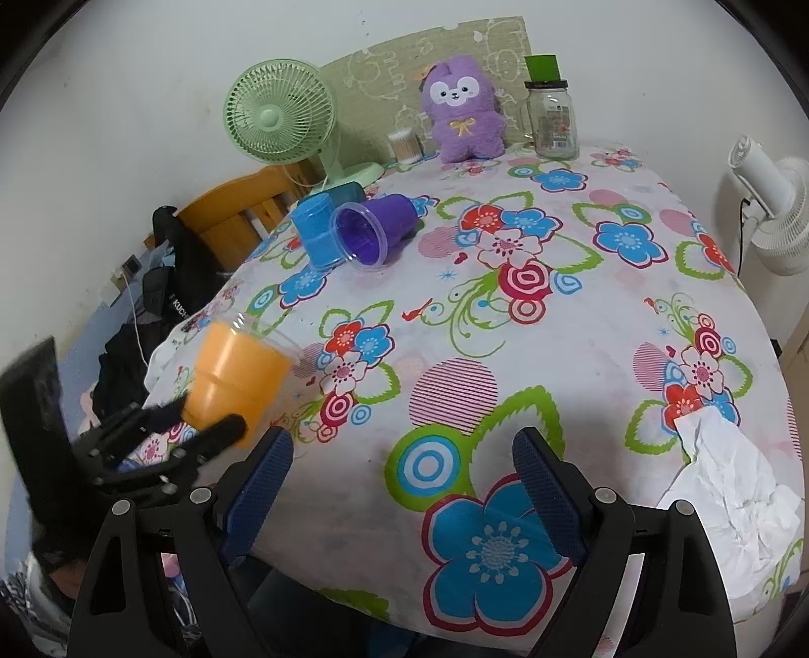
Poking the green fan so it moves toward the image's vertical centre line: right or left side?
A: left
B: right
-> A
Would a robot that believes the purple cup at pixel <392, 222> is further left than the orange cup at pixel <242, 366> in this view be mistaken?
A: yes
B: no
-> A
Using a depth slice that isolates whichever of the orange cup at pixel <242, 366> and the green fan is nearer, would the slice exclude the green fan?
A: no
B: yes
-> B
Knock the purple cup at pixel <392, 222> into the orange cup at pixel <242, 366>: which way does the orange cup at pixel <242, 366> go on camera, left or right?
A: right
B: left
-> B
If the true camera distance of the orange cup at pixel <242, 366> were mistakenly recorded as the distance of the green fan, would the recorded value for the green fan be too high or too low?
A: too high
B: too low
-> B
